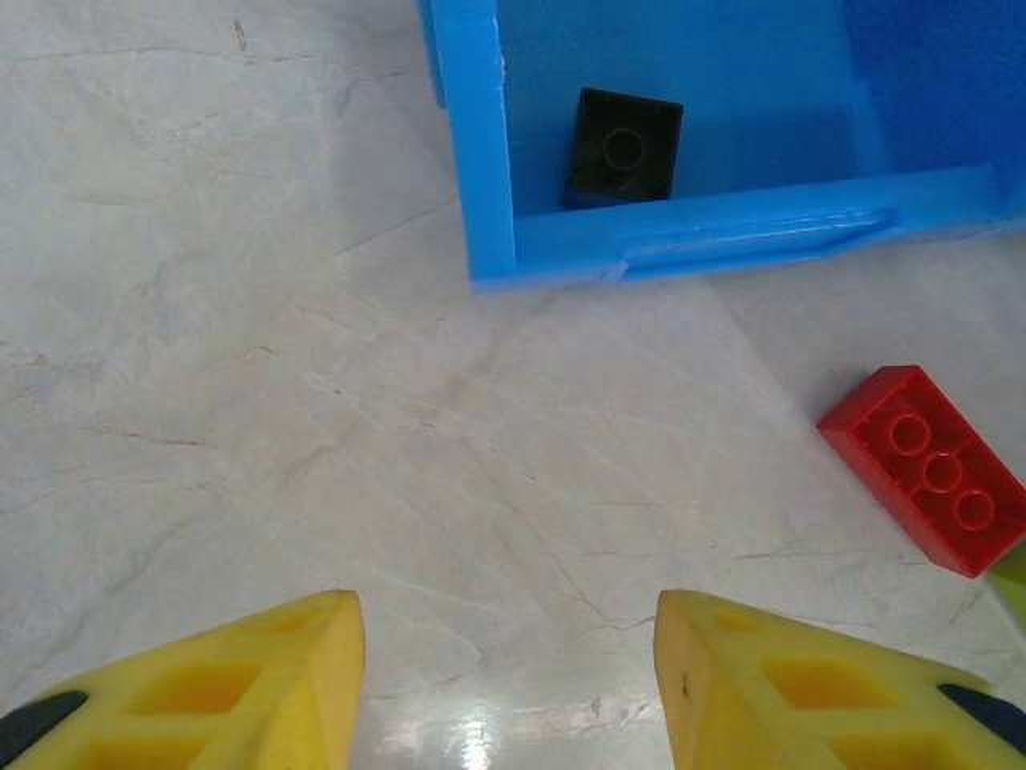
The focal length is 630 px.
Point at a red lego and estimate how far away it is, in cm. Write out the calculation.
Location: (930, 470)
Opposite edges: (887, 508), (975, 432)
Size in pixels = √((975 - 887)² + (508 - 432)²) = 116 px
Real size ≈ 3.6 cm
Depth = focal length · real size / size in pixels = 630 · 3.6 / 116 = 19.6 cm
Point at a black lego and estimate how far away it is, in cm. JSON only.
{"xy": [624, 148], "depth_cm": 19.2}
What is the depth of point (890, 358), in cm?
22.0
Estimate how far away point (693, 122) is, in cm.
21.4
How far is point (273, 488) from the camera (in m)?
0.214
